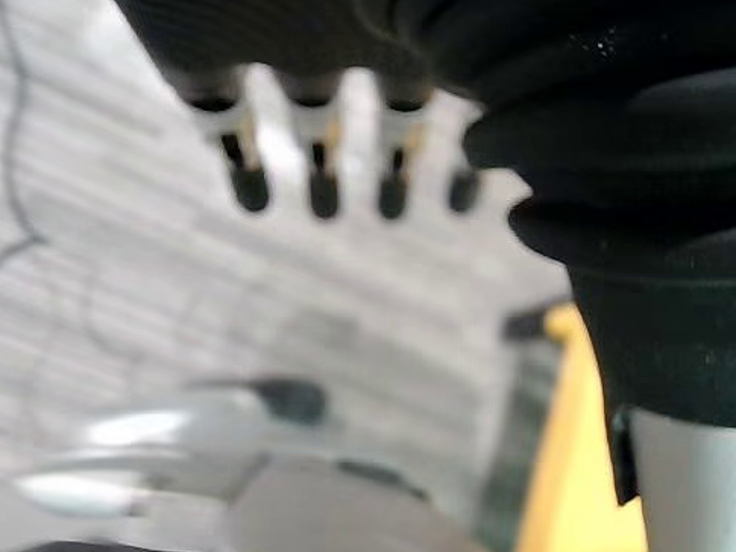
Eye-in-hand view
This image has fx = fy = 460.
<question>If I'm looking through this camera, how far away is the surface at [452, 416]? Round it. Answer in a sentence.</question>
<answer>The surface at [452, 416] has a depth from the camera of 24 inches.</answer>
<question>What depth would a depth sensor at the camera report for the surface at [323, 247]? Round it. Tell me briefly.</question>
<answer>The surface at [323, 247] sits 24 inches from the camera.</answer>
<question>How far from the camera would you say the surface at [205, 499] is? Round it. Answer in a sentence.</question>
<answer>From the viewpoint of this photo, the surface at [205, 499] is 7 inches away.</answer>
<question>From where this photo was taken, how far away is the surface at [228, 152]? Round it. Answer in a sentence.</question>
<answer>The surface at [228, 152] has a depth from the camera of 5 inches.</answer>
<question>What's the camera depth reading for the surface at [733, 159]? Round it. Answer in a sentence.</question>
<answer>From the lens, the surface at [733, 159] is about 2 inches away.</answer>
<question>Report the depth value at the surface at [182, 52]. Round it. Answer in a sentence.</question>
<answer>Seen from the camera, the surface at [182, 52] lies at a depth of 3 inches.</answer>
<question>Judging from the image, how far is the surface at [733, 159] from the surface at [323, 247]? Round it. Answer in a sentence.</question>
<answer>In the real scene, the surface at [733, 159] and the surface at [323, 247] are separated by 23 inches, point to point.</answer>
